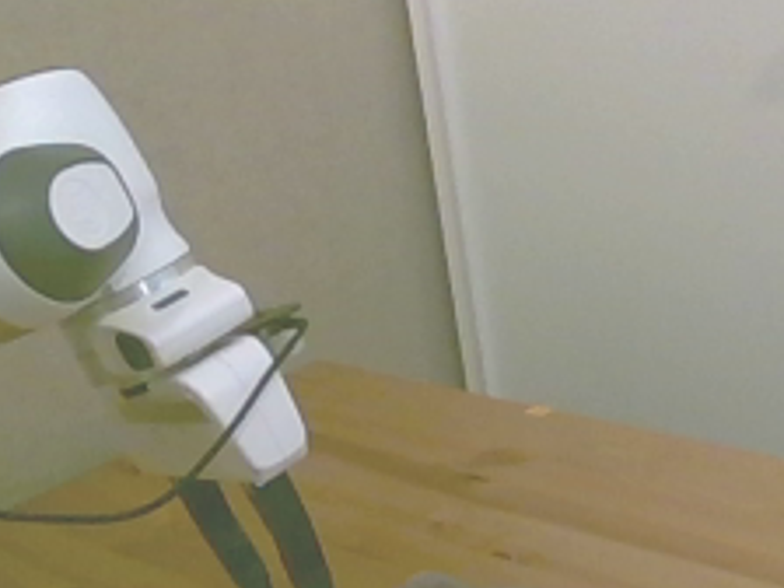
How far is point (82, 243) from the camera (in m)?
0.70
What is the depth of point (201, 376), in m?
0.74
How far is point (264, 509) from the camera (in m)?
0.79
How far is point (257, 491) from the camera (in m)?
0.78
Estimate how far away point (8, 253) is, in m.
0.67
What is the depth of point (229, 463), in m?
0.77
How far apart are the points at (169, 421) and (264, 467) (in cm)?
9.7
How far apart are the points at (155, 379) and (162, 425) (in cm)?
7.0
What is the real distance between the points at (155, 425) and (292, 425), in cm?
12.6
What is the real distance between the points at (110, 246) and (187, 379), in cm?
8.4
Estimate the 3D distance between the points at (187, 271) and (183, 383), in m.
0.08
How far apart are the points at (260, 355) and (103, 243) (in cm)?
10.6
